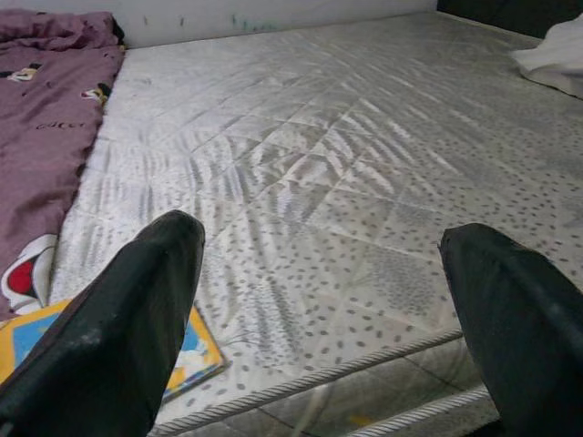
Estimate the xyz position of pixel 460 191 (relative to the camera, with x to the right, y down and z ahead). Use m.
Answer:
(0.244, -0.034, 0.536)

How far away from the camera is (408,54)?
1.084 meters

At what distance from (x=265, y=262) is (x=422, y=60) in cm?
86.1

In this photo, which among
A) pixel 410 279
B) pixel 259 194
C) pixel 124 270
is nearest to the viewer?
pixel 124 270

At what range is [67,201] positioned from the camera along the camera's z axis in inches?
21.79

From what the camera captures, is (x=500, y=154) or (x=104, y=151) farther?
(x=104, y=151)

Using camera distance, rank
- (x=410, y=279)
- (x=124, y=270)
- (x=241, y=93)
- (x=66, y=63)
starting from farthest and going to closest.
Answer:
(x=66, y=63)
(x=241, y=93)
(x=410, y=279)
(x=124, y=270)

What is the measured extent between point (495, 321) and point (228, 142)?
655mm

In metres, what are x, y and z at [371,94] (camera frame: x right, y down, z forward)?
(0.180, -0.278, 0.846)

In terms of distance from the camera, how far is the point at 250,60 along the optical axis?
1091mm

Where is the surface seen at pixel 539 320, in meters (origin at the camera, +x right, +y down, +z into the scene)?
(0.044, 0.019, 0.065)

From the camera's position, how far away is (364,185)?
1.838 ft

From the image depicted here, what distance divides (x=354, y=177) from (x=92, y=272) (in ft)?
1.272

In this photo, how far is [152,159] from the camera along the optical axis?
657 millimetres

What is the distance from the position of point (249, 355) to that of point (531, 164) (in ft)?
1.741

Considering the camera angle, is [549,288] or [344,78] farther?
[344,78]

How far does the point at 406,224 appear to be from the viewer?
0.486 m

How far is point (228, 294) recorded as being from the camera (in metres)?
0.412

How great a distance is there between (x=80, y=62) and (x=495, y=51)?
1.192 metres

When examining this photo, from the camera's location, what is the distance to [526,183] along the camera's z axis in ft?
1.792

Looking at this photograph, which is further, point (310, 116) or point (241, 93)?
point (241, 93)

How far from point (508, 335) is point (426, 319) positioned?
32.4cm

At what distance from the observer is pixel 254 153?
25.85 inches
